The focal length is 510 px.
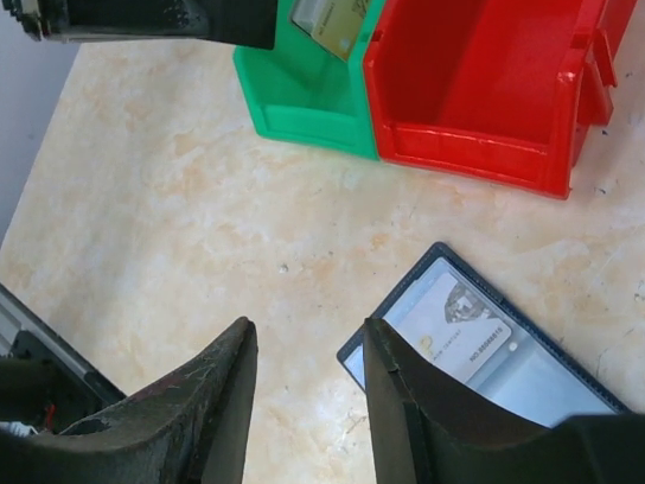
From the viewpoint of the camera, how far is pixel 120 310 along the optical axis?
510 millimetres

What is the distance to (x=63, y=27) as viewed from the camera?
0.850ft

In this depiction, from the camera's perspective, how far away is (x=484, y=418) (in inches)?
2.94

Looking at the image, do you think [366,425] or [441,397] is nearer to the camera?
[441,397]

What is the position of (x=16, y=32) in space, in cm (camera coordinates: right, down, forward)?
(-42.1, -28.7, 70.7)

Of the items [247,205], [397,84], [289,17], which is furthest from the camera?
[247,205]

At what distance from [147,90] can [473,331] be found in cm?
46.6

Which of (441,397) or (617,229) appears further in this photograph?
(617,229)

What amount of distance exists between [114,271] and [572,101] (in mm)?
456

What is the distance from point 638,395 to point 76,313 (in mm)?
524

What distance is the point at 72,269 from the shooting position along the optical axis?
582mm

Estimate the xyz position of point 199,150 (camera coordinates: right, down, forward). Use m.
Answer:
(-0.119, -0.089, 0.500)

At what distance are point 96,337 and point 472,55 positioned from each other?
0.44m

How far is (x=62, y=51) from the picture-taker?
75.1 cm

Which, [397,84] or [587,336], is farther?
[397,84]

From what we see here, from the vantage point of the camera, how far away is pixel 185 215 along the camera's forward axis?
486 millimetres

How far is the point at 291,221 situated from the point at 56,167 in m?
0.43

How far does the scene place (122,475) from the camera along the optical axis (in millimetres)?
46

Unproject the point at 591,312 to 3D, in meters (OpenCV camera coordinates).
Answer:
(0.141, 0.037, 0.266)

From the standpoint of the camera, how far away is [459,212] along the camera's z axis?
32.5 centimetres

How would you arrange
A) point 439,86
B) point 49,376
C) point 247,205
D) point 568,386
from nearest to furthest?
point 568,386, point 439,86, point 247,205, point 49,376

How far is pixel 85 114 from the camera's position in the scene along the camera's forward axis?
2.162ft
